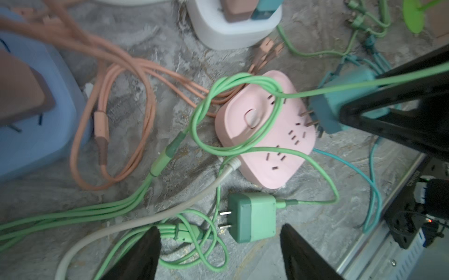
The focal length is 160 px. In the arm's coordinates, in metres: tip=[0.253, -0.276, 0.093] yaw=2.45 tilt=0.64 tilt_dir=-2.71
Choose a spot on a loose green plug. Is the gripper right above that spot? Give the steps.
Loose green plug: at (254, 219)
Going straight down, the gripper lands at: (196, 202)
Error right in the picture ≈ 0.053 m
Error up in the picture ≈ -0.014 m
Picture right, in the arm's axes = (cos(yaw), sin(yaw)) = (cos(2.45), sin(2.45)) = (-0.770, 0.638)
Picture up, in the arm's axes = (-sin(yaw), cos(yaw)) = (-0.638, -0.770)
Move = error right × picture right + error up × picture up = 0.053 × (-0.770, 0.638) + (-0.014) × (-0.638, -0.770) = (-0.032, 0.045) m
Target = tip + move = (0.253, -0.276) + (-0.032, 0.045) = (0.221, -0.231) m
Distance to move = √((-0.032)² + 0.045²) = 0.055 m
Lined up (within 0.02 m)? 0.055 ≥ 0.02, so no
